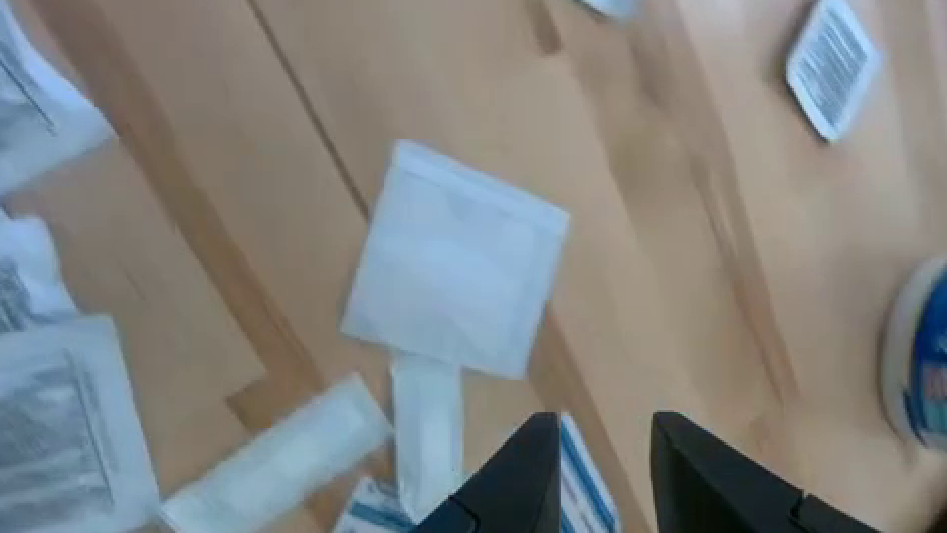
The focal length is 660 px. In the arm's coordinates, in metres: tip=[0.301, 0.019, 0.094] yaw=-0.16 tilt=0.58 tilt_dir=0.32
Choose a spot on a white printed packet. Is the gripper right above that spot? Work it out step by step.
White printed packet: at (35, 473)
Where the gripper would land: (419, 368)
Gap right in the image ~ -0.093 m
Gap up in the image ~ -0.017 m
Image right, in the arm's axes = (cos(yaw), sin(yaw)) = (cos(-0.16), sin(-0.16)) = (0.987, -0.159)
Image up, in the arm's axes = (-sin(yaw), cos(yaw)) = (0.159, 0.987)
Move = gap right * image right + gap up * image up = -0.093 * (0.987, -0.159) + (-0.017) * (0.159, 0.987) = (-0.094, -0.002) m
Goal = tip + move = (0.301, 0.019) + (-0.094, -0.002) = (0.207, 0.017) m
Distance to move = sqrt((-0.094)**2 + (-0.002)**2) = 0.094 m
Lined up (within 0.02 m)? 0.094 >= 0.02, so no
